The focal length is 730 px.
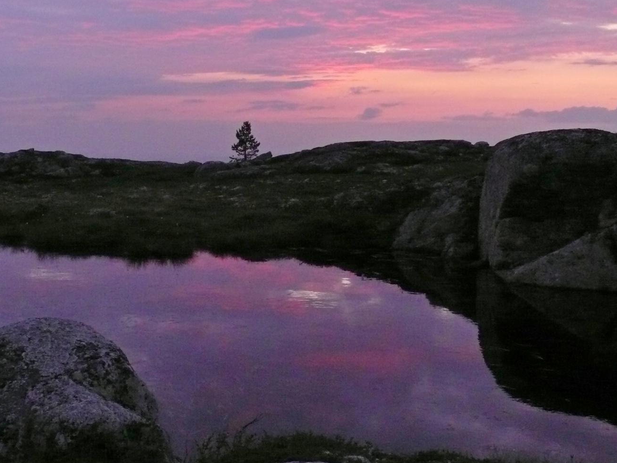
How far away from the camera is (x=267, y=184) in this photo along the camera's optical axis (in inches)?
2809

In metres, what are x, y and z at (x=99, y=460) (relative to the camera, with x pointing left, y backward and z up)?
(3.76, -12.76, -4.15)

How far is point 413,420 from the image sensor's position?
58.2 feet

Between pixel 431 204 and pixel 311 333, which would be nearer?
pixel 311 333

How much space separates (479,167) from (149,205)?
109 ft

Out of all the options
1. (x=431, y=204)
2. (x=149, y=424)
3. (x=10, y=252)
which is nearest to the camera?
(x=149, y=424)

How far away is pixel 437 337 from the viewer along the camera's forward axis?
25449mm

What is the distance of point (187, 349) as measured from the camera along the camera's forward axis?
22.6 metres

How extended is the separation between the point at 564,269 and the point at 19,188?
197 ft

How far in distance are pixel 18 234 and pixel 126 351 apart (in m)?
26.1

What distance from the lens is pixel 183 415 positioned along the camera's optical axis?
17457 millimetres

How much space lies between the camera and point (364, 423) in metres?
17.4

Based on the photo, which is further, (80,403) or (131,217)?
(131,217)

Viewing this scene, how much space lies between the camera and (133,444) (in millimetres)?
13167

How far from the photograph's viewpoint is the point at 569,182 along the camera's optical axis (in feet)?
119

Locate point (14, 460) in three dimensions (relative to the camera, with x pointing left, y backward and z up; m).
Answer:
(5.39, -12.74, -4.21)

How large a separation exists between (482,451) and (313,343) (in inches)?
333

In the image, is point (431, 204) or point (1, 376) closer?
point (1, 376)

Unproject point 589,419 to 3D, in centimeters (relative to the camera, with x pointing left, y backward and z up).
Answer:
(-656, -1836, -446)

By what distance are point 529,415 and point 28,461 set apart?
11.9 meters

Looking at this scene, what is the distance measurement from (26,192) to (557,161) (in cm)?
5456

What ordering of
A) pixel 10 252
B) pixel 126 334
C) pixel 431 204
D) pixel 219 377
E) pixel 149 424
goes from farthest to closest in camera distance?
1. pixel 431 204
2. pixel 10 252
3. pixel 126 334
4. pixel 219 377
5. pixel 149 424

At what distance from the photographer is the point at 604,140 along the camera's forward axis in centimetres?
3718
